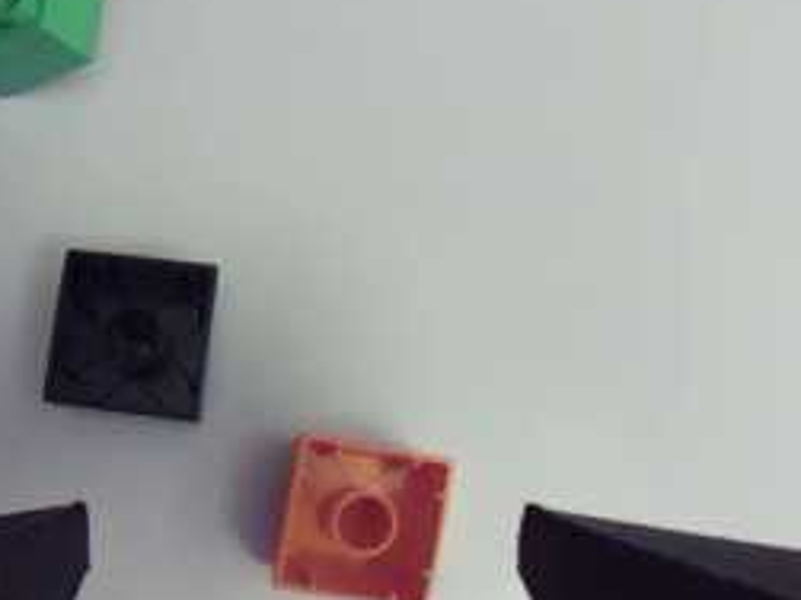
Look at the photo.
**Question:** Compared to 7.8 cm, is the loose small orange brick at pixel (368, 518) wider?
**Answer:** Nope.

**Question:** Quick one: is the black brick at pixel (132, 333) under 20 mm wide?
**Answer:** Nope.

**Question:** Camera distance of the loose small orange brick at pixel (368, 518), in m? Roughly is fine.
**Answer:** 0.14 m.

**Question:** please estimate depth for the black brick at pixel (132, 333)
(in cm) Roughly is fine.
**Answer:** 14 cm.

